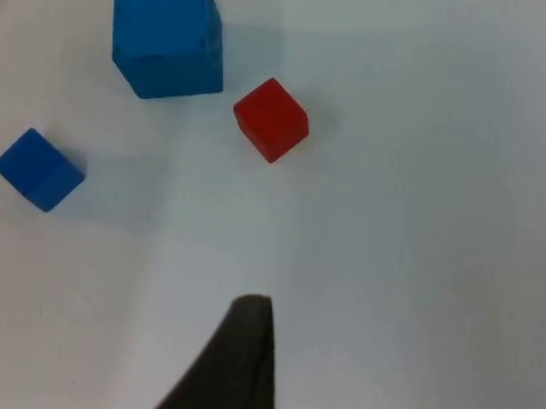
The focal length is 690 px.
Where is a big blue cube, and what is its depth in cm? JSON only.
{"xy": [167, 34], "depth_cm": 35.9}
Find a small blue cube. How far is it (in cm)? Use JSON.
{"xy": [39, 168], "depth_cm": 36.4}
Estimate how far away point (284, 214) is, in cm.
37.1
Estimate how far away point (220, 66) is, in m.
0.40
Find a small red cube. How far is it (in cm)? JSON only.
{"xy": [271, 119], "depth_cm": 36.2}
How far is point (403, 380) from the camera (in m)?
0.34
